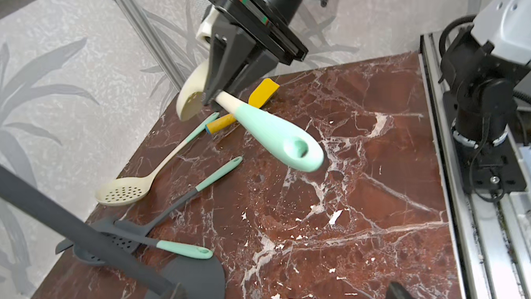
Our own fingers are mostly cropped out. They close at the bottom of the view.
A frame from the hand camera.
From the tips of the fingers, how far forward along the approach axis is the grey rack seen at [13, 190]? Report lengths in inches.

4.8 inches.

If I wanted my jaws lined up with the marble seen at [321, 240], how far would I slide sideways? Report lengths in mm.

Right: 47 millimetres.

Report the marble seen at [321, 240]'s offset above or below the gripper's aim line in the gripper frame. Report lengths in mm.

Down: 202 millimetres.

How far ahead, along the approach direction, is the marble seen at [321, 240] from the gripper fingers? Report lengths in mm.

227 millimetres.

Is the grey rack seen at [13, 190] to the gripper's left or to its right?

Left.

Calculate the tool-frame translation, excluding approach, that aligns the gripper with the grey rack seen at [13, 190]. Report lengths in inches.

Left: 9.2 inches, down: 1.8 inches.

